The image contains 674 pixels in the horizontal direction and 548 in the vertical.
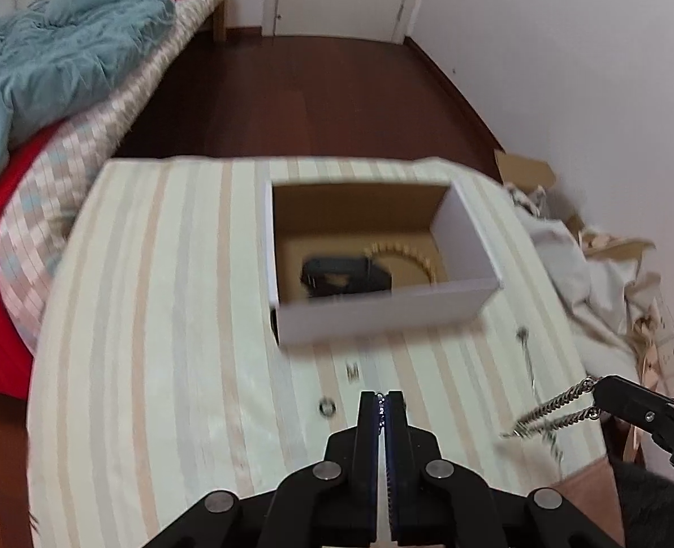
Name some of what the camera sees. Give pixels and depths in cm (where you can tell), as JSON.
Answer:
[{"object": "gold beaded bracelet", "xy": [407, 260]}, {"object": "striped tabletop", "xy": [161, 333], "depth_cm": 27.3}, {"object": "blue blanket", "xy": [31, 67]}, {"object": "bed", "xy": [37, 163]}, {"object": "thicker silver curb chain", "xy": [567, 396]}, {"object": "open white cardboard box", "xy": [381, 316], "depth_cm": 26.5}]

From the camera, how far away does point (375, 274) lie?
0.896ft

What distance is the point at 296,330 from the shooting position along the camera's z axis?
25.9 centimetres

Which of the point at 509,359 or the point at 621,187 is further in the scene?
the point at 621,187

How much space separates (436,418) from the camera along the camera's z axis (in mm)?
259

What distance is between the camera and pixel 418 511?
0.061 m

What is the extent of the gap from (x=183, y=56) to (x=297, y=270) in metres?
1.989

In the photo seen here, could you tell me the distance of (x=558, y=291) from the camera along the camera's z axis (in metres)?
0.666

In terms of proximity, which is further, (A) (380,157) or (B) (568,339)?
(A) (380,157)

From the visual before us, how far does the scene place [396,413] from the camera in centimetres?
10.0

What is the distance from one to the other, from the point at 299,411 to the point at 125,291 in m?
0.202

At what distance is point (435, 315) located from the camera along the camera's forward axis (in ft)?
0.938

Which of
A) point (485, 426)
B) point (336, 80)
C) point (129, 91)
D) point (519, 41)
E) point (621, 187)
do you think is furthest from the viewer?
point (336, 80)

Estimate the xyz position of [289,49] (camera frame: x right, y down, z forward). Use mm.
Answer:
(-314, -1310, 1709)

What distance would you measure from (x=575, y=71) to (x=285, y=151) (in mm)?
994

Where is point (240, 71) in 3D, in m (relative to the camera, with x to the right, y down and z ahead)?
(-0.509, -1.020, 1.483)

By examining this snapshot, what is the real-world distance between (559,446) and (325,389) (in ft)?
0.755

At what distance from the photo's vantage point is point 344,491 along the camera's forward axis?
0.069 m
